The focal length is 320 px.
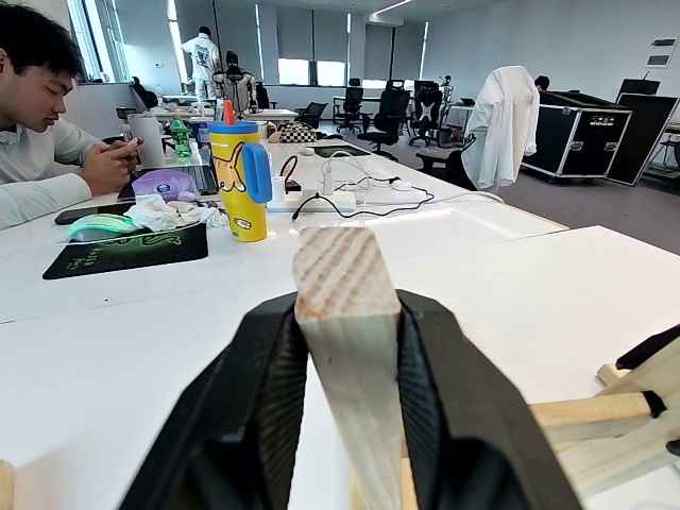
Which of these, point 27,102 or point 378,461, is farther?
point 27,102

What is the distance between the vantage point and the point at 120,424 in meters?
0.258

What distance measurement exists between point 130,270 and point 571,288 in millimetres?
614

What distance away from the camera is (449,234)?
1.933 ft

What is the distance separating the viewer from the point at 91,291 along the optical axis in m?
0.403

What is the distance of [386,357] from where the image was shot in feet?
0.265

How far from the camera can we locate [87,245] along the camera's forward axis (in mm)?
503

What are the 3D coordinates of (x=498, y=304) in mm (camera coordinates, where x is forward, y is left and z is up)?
(413, -194, -33)

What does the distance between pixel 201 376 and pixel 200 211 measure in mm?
633

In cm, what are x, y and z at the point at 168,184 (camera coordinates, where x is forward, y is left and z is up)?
(66.2, 36.7, 19.3)

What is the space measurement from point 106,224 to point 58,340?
27.0cm

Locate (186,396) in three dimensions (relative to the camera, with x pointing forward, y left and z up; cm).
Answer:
(6.0, 3.0, -2.2)

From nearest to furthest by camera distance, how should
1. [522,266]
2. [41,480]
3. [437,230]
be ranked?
1. [41,480]
2. [522,266]
3. [437,230]

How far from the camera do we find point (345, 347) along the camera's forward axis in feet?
0.259

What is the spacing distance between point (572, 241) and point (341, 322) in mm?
649

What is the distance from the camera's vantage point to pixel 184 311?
0.378 m

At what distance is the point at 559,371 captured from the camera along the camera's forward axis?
0.323 metres

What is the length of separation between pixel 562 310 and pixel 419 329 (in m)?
0.425

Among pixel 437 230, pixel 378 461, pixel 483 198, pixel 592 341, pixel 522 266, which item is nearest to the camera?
pixel 378 461

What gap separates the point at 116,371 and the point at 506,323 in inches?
16.24

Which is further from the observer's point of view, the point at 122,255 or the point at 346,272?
the point at 122,255

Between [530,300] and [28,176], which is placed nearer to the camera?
[530,300]

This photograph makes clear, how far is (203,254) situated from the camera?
49.3 centimetres
